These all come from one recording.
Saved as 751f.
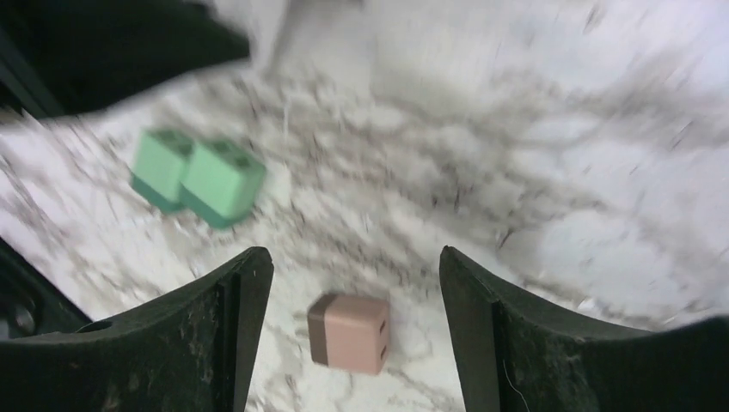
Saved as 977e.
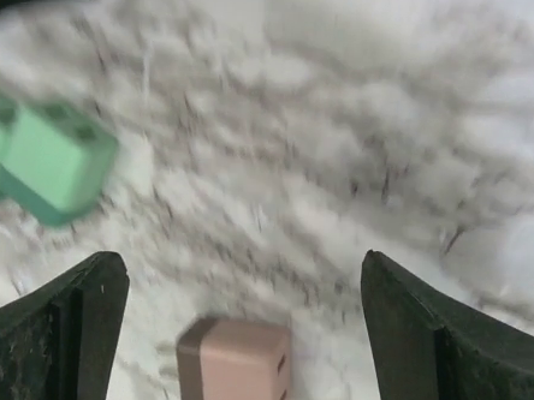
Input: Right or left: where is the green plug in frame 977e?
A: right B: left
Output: B
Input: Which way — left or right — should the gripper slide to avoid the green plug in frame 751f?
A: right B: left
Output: A
